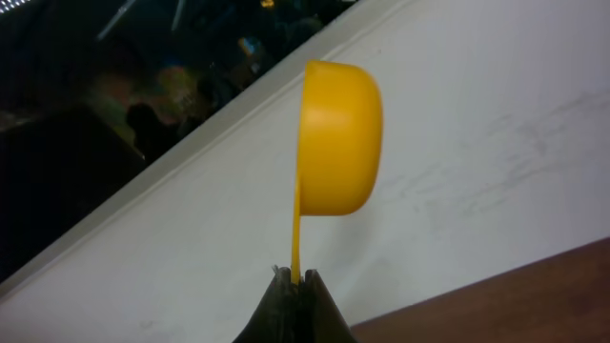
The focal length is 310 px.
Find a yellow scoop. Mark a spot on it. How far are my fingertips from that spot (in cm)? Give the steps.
Where the fingertips would meet: pixel (301, 284), depth ≈ 9.5 cm
Yellow scoop: pixel (341, 112), depth ≈ 10.2 cm
Ahead = object depth - fingertip depth = 10.2 - 9.5 = 0.7 cm
Right of the fingertips ≈ 1.3 cm
Down from the fingertips ≈ -5.4 cm
Total distance = sqrt(ahead^2 + right^2 + down^2) = sqrt(0.7^2 + 1.3^2 + (-5.4)^2) = 5.6 cm
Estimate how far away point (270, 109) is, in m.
0.356
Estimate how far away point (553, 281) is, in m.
0.376
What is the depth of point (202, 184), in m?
0.416
